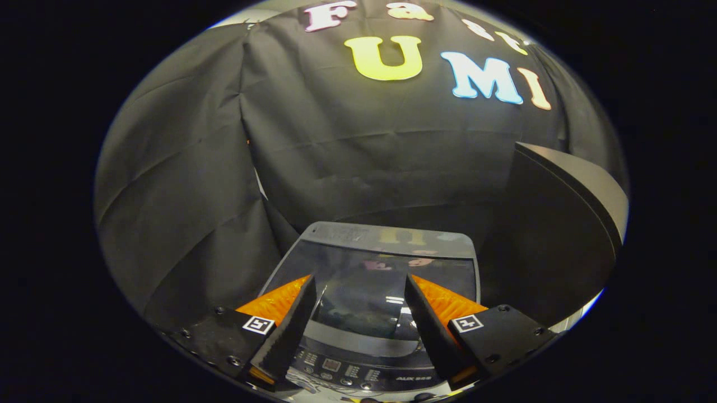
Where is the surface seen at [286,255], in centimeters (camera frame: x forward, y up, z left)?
(39.0, -12.5, 18.0)

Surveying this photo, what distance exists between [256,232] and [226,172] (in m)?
0.30

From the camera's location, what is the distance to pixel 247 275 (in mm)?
631

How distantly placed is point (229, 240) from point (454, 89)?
117.0 centimetres

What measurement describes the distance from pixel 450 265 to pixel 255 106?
2.802 feet

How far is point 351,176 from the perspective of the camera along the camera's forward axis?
0.76 meters

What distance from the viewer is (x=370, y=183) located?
0.78 meters

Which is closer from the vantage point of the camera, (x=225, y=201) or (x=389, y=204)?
(x=225, y=201)

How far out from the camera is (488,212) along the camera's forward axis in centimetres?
78.4

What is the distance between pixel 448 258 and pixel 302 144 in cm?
67.8

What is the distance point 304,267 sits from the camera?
0.35 meters

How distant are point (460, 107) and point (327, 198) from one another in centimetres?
75.0

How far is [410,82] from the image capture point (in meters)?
0.56

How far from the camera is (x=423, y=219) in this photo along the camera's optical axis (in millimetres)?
858

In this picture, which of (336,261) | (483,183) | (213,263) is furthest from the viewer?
(483,183)

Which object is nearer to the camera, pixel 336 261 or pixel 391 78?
pixel 336 261

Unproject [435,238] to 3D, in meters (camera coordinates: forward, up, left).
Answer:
(0.333, -0.066, -0.139)

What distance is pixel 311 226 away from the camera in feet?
1.51

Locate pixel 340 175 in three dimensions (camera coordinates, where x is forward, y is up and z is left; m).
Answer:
(0.759, 0.163, 0.096)

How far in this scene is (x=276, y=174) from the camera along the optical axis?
0.69 metres

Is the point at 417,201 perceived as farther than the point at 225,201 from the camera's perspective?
Yes

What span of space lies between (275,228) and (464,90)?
1.09 m

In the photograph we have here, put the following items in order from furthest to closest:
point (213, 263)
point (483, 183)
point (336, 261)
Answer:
point (483, 183) → point (213, 263) → point (336, 261)
